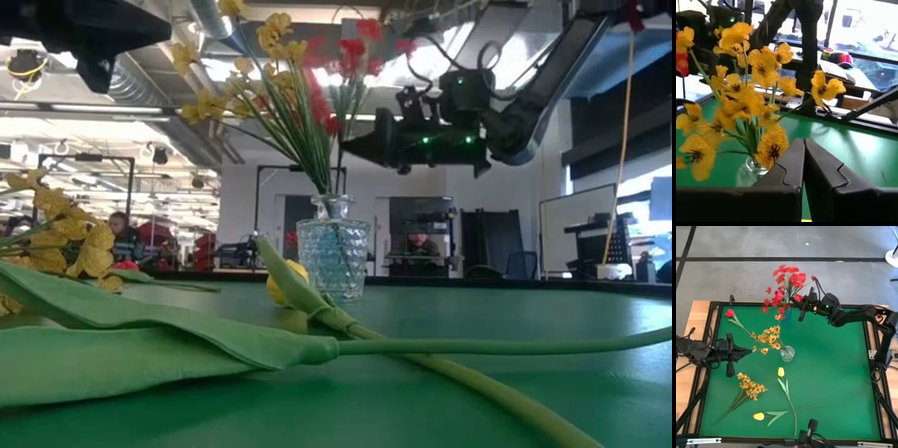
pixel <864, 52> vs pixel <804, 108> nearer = pixel <804, 108>
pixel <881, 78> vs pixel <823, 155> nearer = pixel <823, 155>
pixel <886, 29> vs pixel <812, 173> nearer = pixel <812, 173>
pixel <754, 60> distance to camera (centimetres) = 19.0
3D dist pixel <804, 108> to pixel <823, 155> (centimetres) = 68.5
